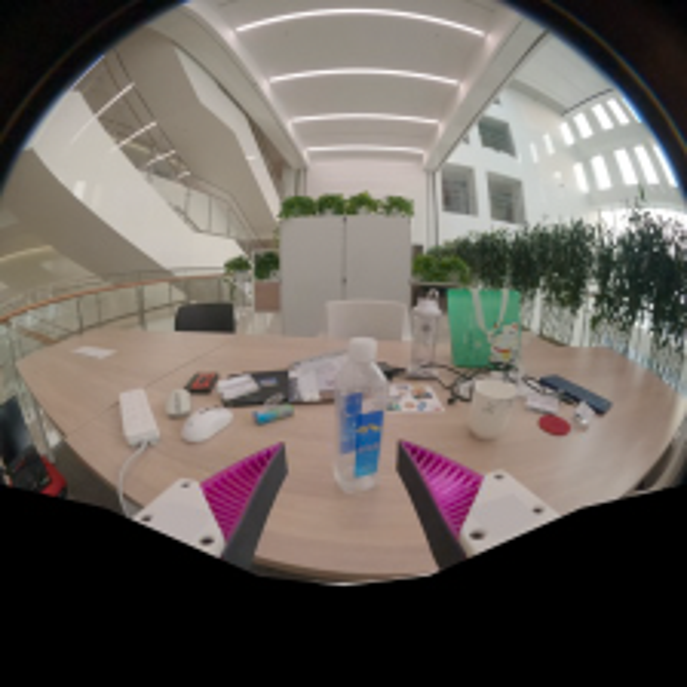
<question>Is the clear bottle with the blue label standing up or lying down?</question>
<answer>Standing upright</answer>
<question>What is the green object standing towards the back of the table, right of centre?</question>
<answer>It is a green bag with pale handles.</answer>
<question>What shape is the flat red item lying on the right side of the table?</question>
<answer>The flat red item is round.</answer>
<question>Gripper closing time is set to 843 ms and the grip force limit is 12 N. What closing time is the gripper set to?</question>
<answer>843 ms</answer>
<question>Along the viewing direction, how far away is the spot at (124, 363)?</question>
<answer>74.1 centimetres.</answer>
